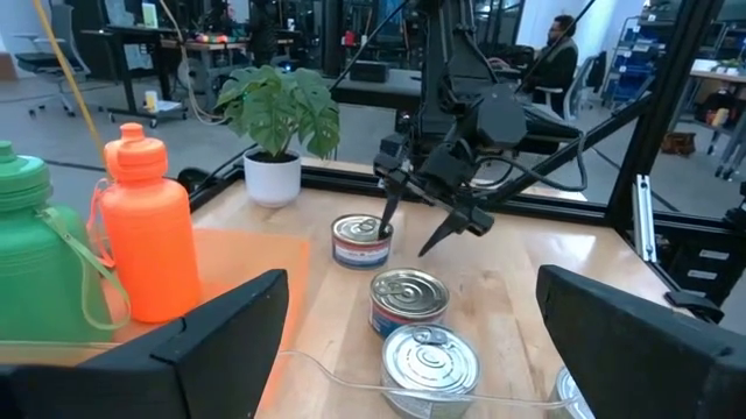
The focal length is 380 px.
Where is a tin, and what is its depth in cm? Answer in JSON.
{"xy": [361, 250], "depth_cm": 48.9}
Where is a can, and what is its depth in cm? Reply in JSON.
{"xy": [431, 361], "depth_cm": 32.8}
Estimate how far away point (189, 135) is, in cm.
369.4
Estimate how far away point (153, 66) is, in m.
4.25
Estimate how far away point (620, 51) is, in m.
4.86
